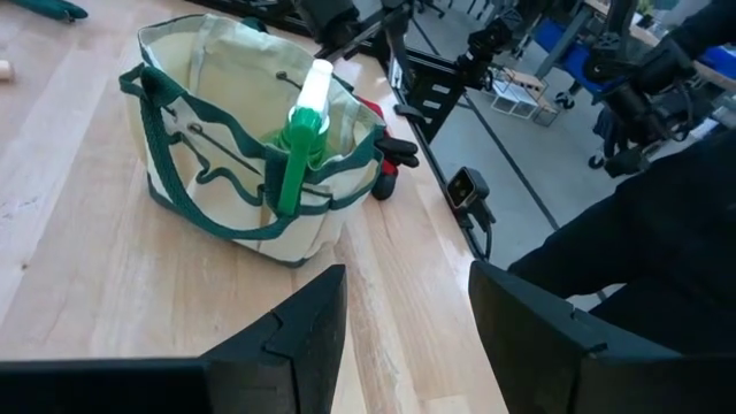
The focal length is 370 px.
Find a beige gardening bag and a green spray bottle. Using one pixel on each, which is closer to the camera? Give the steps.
Beige gardening bag: pixel (198, 63), depth ~ 32.4 cm
Green spray bottle: pixel (303, 137), depth ~ 19.4 cm
Depths: 19.4 < 32.4
Closer to the camera: green spray bottle
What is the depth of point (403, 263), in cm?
40.4
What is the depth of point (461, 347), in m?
0.357
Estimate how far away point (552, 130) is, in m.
3.763
